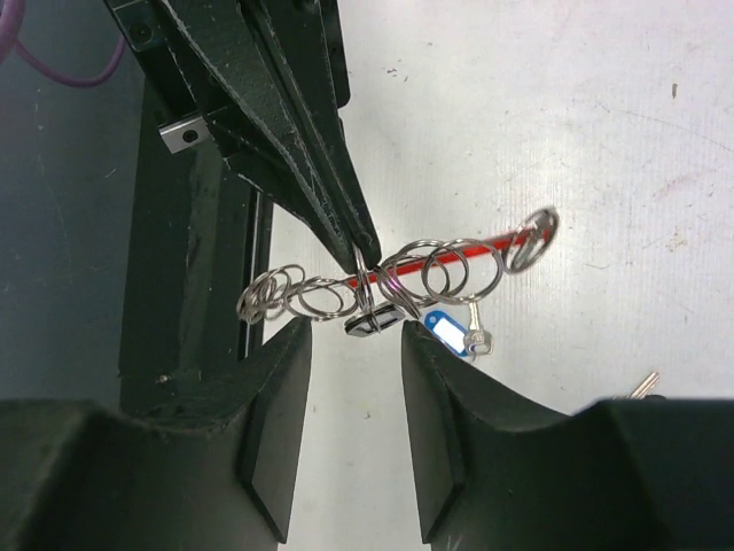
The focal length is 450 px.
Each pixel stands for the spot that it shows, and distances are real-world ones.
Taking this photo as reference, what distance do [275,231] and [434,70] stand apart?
0.688 feet

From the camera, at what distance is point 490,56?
0.402 metres

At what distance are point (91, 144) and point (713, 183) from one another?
0.598 meters

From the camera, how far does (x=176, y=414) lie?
70 millimetres

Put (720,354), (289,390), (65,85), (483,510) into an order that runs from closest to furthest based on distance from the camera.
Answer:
(483,510) → (289,390) → (720,354) → (65,85)

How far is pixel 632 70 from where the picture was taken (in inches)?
14.73

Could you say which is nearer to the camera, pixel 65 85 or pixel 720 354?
pixel 720 354

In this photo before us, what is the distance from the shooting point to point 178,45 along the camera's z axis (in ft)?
0.471

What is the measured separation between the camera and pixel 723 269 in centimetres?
34.9

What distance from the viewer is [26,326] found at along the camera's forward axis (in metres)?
0.492

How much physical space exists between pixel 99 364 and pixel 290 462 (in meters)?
0.445

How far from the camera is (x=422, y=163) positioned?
40.8cm

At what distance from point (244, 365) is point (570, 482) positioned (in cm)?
7.5

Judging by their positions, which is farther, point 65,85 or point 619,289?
point 65,85

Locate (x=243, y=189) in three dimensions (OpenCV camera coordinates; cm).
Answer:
(-12.0, -8.3, 44.7)

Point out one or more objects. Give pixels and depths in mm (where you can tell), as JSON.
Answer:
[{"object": "blue-tagged key", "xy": [447, 331], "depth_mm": 390}, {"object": "keyring", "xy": [442, 270]}, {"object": "black-tagged key", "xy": [373, 323]}]

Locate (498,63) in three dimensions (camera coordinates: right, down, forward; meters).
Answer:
(0.119, -0.187, 0.400)

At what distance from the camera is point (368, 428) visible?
0.401 metres
